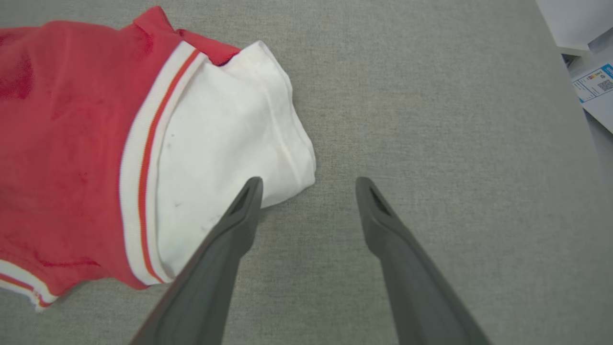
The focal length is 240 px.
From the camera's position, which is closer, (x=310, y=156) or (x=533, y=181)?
(x=310, y=156)

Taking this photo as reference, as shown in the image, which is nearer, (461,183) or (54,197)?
(54,197)

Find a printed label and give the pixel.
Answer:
(596, 86)

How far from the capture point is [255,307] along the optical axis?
0.15m

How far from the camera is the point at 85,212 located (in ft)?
0.40

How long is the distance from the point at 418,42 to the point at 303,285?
22.2cm

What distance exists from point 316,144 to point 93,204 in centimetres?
13.8

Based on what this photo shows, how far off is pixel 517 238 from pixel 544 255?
2.7 centimetres

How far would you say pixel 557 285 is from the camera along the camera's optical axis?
0.548ft

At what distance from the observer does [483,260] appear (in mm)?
166

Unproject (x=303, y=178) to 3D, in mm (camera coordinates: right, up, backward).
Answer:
(-1, -6, -145)

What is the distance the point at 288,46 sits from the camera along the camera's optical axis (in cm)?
19.1

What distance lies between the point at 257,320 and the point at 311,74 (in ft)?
0.59

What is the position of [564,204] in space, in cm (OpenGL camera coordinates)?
(21.4, -2.9, -18.3)

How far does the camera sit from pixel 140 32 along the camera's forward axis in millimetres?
143

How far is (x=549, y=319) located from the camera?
162mm

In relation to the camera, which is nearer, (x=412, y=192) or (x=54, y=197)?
(x=54, y=197)

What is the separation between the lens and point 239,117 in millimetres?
134
